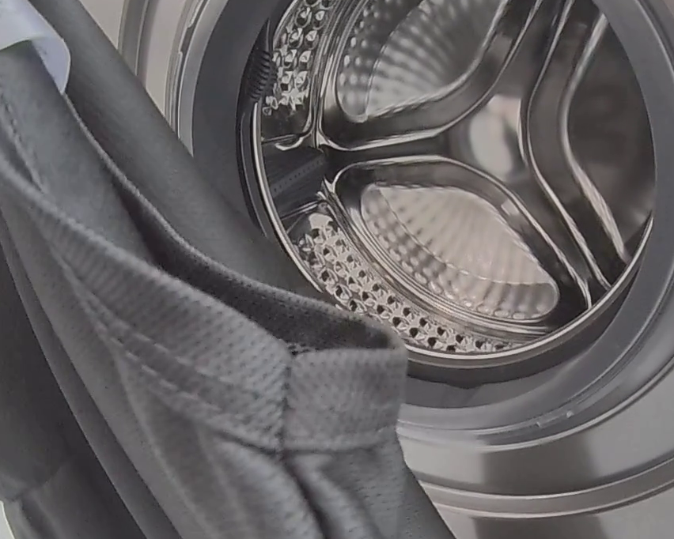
depth from camera for the surface at x=316, y=114
Give it in centimetres. A rough figure will do. Format: JSON
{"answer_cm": 56}
depth from camera for the surface at x=471, y=96
Give it in centimetres. A rough figure will do. Format: JSON
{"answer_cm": 43}
depth from camera for the surface at x=237, y=111
Give it in centimetres. A rough figure will do. Format: JSON
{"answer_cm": 31}
depth from camera for the surface at x=353, y=50
Give it in centimetres. A rough figure will do. Format: JSON
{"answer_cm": 50}
depth from camera for the surface at x=533, y=267
Give it in centimetres. A rough figure will do. Format: JSON
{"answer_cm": 46}
depth from camera for the surface at x=592, y=101
Give it in centimetres. A rough figure will do. Format: JSON
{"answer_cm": 37}
How far away does the surface at x=327, y=132 sit from the point where this was shot, in centimetres? A rough figure will do. Format: JSON
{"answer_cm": 57}
